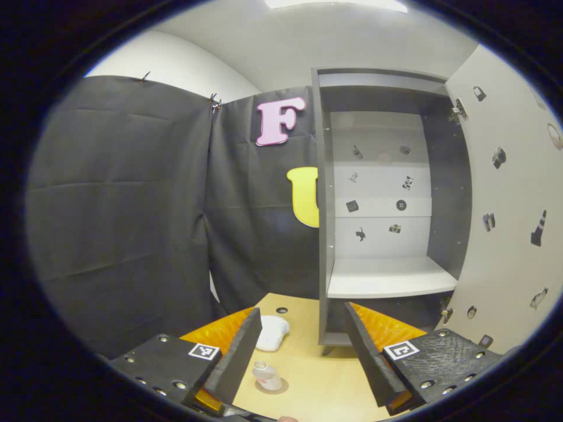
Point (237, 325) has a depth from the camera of 113 mm.
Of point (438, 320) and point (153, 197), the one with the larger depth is point (153, 197).
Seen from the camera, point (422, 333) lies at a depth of 66 mm.
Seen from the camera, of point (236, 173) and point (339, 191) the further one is point (236, 173).
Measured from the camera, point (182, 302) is 843 mm away.
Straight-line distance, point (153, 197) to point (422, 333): 1067 mm.
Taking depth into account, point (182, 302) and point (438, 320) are 1206 mm apart.
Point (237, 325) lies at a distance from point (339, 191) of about 636 mm.
